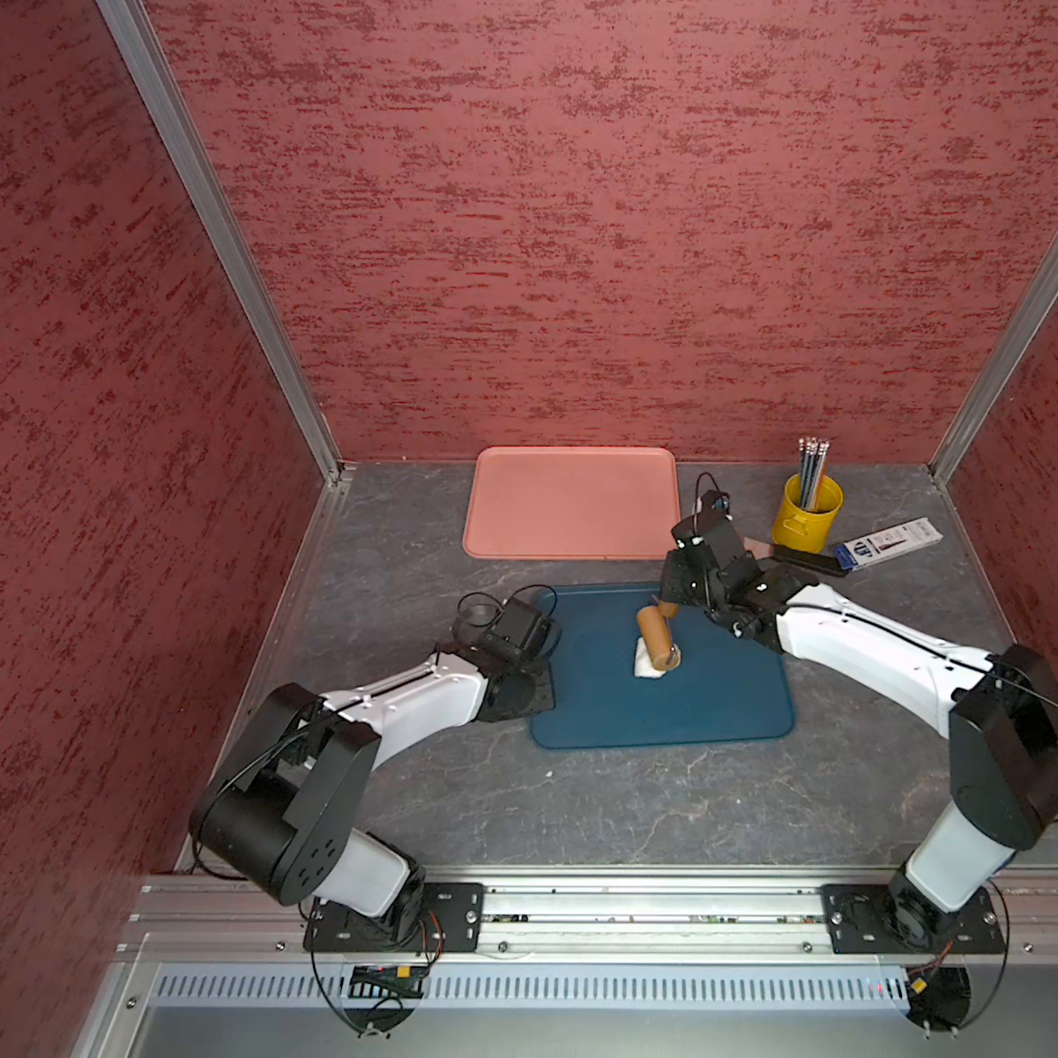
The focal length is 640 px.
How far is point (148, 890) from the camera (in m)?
0.784
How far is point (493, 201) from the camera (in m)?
0.878
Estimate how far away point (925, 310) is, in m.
1.017
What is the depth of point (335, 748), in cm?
45.4
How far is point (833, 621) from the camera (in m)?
0.576
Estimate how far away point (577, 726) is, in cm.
90.1
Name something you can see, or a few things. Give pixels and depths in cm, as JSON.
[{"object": "white blue pencil box", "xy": [862, 550], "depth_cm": 109.5}, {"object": "yellow cup", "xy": [796, 527], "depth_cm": 104.2}, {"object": "metal dough scraper", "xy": [788, 555], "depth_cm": 107.8}, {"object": "pink tray", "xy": [536, 502], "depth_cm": 117.6}]
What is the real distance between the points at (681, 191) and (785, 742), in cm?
77.3
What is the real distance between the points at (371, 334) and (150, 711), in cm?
62.6
